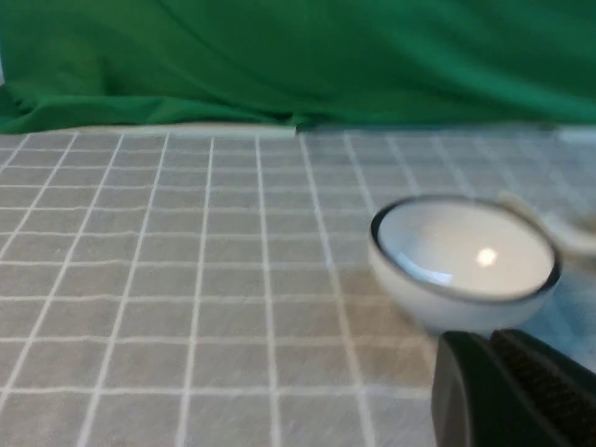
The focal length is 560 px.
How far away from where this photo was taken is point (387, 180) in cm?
54.1

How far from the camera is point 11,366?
307 mm

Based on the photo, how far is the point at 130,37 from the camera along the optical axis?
588 millimetres

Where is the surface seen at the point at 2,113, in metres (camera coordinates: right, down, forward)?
(-0.333, -0.124, 0.618)

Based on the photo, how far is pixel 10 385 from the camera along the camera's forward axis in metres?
0.29

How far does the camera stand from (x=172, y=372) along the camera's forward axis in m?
0.31

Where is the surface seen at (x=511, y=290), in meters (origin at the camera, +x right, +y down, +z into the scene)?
(0.130, 0.041, 0.352)

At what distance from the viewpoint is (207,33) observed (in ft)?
1.94

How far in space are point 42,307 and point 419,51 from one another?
1.506 feet

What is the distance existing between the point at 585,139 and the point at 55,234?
56.8 cm

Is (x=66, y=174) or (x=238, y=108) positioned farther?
(x=238, y=108)

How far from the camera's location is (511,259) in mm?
370

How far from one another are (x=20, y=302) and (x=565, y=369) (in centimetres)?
34.0

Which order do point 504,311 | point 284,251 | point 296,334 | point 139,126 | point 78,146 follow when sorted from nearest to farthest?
point 504,311
point 296,334
point 284,251
point 78,146
point 139,126

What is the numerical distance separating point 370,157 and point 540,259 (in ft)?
0.84

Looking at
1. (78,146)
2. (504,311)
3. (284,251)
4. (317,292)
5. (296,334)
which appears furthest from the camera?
(78,146)

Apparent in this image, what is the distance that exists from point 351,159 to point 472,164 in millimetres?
122

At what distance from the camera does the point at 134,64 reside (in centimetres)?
60.4

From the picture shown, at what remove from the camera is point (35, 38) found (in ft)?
1.92

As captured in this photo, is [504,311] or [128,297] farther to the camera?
[128,297]

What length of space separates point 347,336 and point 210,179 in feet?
0.77

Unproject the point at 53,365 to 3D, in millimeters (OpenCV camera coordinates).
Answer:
(-139, 80, 310)

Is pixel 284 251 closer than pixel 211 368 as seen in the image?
No
